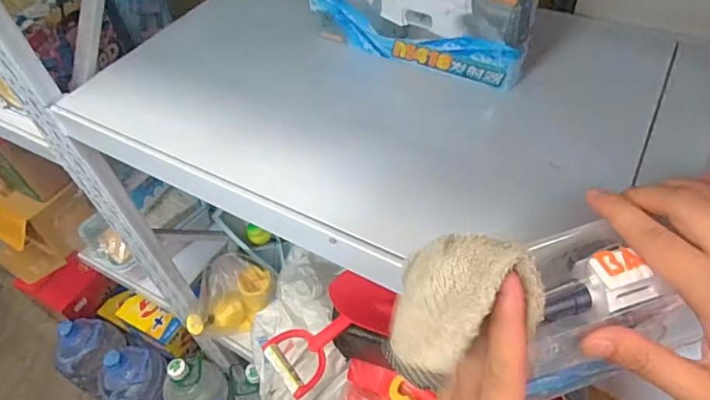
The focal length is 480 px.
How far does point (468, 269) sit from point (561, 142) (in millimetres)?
519

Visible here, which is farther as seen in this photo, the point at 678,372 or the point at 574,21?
the point at 574,21

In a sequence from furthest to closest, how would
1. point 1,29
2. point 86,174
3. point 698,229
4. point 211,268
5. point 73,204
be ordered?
1. point 73,204
2. point 211,268
3. point 86,174
4. point 1,29
5. point 698,229

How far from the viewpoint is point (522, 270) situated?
0.784ft

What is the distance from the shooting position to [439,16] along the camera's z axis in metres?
0.598

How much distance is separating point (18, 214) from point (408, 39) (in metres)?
1.123

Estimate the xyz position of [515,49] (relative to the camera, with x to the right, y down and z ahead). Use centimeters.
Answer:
(18.6, -17.5, 56.1)

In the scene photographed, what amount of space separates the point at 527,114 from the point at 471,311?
54.1cm

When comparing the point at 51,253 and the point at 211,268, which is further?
the point at 51,253

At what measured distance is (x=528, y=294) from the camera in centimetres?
24.0

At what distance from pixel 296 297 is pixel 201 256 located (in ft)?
1.237

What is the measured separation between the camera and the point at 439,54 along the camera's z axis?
0.621m

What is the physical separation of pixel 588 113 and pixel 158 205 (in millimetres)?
1073

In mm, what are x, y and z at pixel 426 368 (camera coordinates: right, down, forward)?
(33, 78, 223)

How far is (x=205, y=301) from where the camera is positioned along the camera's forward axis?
1.089 m

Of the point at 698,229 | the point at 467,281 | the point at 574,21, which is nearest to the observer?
the point at 467,281

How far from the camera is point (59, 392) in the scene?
1.778 metres

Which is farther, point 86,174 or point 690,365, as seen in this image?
point 86,174

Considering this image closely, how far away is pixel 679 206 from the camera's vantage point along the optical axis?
0.912 ft

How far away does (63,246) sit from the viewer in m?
1.247

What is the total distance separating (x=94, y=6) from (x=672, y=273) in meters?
0.742

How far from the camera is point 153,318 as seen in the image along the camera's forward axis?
1510 millimetres

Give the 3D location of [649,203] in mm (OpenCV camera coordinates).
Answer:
(177, 2, 290)
